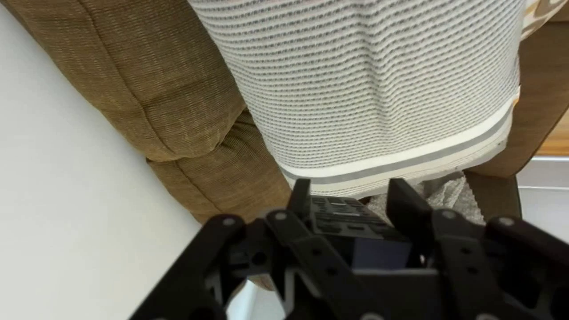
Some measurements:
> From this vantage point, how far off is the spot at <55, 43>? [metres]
The spot at <55, 43> sits about 0.427 m away.
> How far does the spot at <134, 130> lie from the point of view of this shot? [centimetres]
The camera is 53.8 cm from the spot at <134, 130>.
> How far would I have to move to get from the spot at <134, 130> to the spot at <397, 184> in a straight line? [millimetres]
Best guess: 488 mm.
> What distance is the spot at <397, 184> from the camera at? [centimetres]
It's roughly 16.2 cm from the lens.
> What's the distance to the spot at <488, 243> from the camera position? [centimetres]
Approximately 11.5 cm.
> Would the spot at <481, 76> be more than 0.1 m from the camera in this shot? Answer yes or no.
yes
